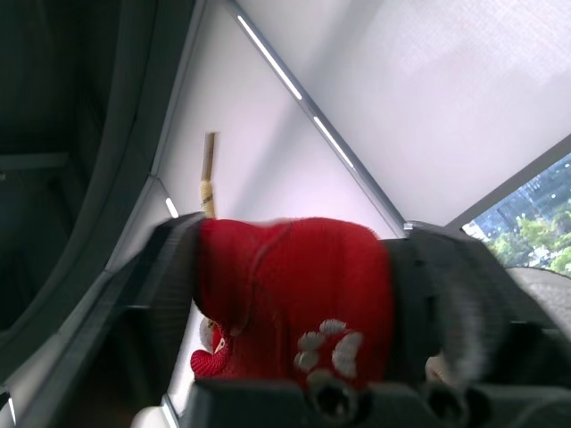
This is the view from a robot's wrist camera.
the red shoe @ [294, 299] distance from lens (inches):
3.4
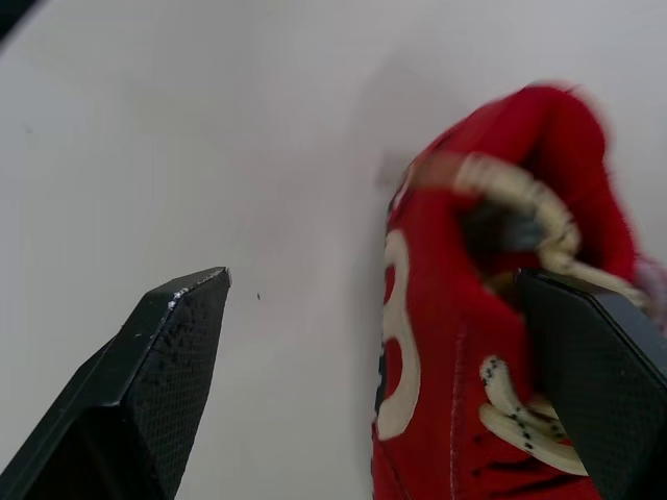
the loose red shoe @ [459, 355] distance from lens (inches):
3.5
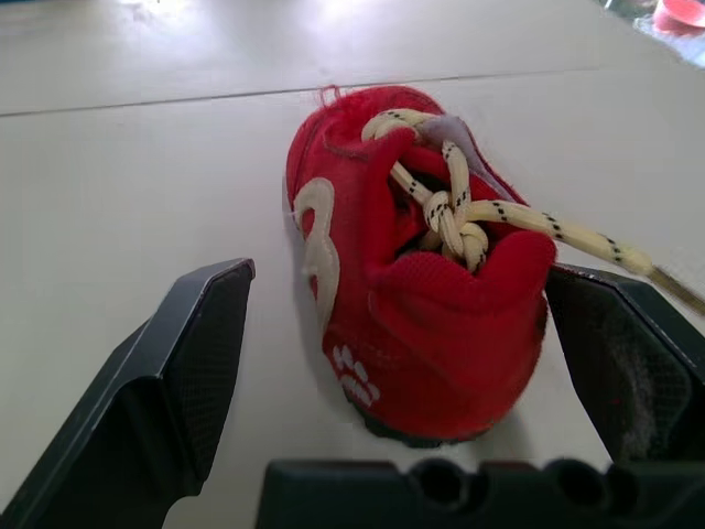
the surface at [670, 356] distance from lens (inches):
2.4
